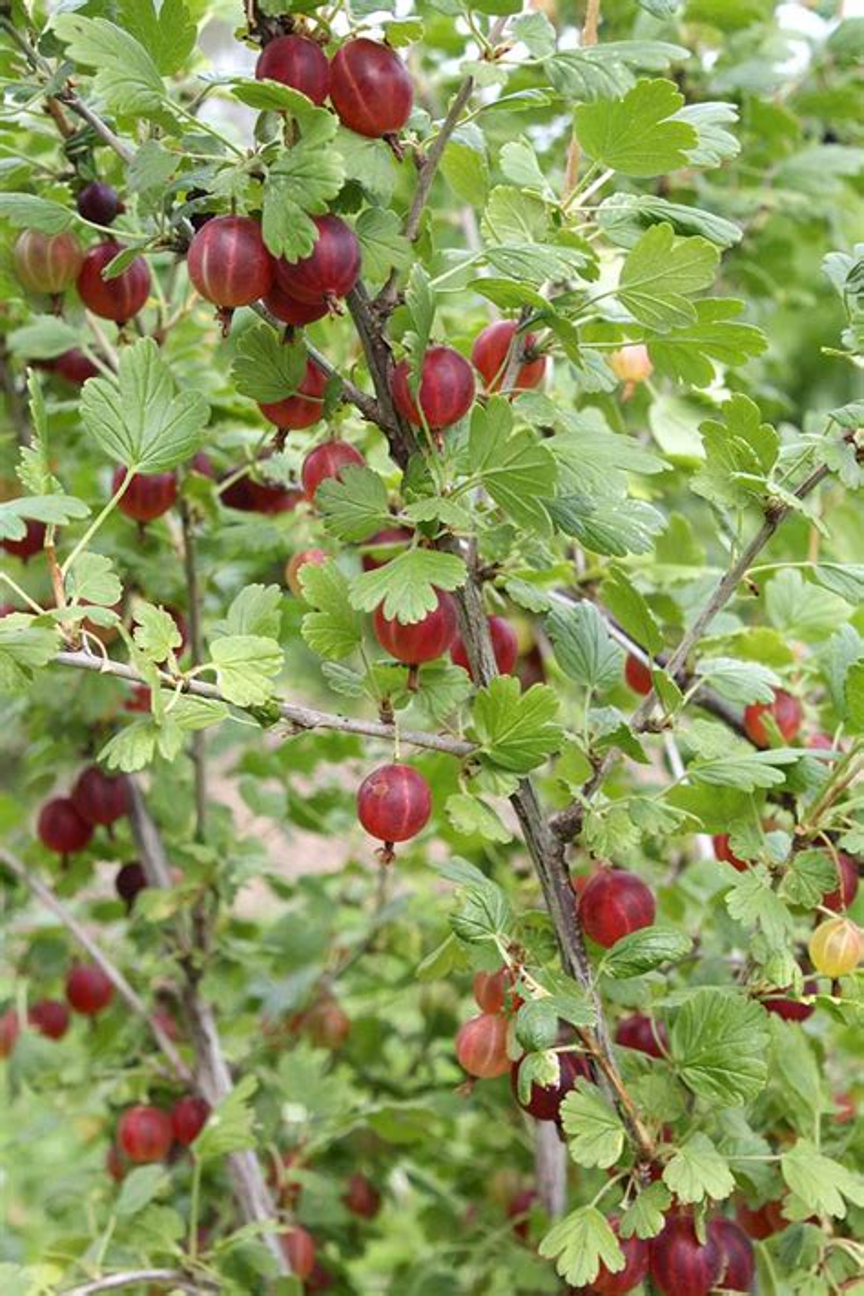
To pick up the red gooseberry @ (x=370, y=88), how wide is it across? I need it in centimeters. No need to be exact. Looks like 2 cm.
